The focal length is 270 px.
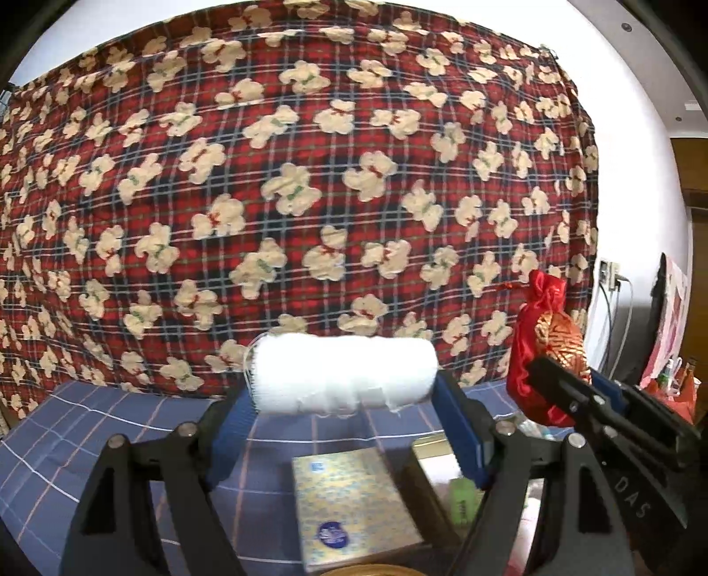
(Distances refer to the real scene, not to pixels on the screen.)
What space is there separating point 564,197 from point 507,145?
219 millimetres

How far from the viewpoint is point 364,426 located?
0.381m

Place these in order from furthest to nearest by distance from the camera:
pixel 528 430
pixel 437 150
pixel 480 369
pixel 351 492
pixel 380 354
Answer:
pixel 480 369 > pixel 437 150 > pixel 528 430 > pixel 351 492 > pixel 380 354

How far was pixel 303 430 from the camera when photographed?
1.185 feet

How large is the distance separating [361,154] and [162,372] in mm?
462

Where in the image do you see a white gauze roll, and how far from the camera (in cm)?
(345,377), 10.3 cm

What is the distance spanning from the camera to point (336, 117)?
0.326 metres

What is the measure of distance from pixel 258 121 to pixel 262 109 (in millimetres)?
25

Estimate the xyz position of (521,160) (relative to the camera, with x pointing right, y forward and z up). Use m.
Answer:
(0.358, 0.410, 0.292)

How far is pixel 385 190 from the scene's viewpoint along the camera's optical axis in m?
0.362

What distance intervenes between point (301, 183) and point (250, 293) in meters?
0.165

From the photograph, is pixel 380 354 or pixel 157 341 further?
pixel 157 341

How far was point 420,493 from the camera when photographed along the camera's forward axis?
0.228 metres

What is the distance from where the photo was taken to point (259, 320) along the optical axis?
0.374 m

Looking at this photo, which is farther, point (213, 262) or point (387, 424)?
point (387, 424)

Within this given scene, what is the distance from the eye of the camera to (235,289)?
1.154 ft

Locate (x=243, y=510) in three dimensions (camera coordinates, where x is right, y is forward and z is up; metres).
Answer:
(-0.109, 0.209, -0.219)

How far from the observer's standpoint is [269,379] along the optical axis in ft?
0.326
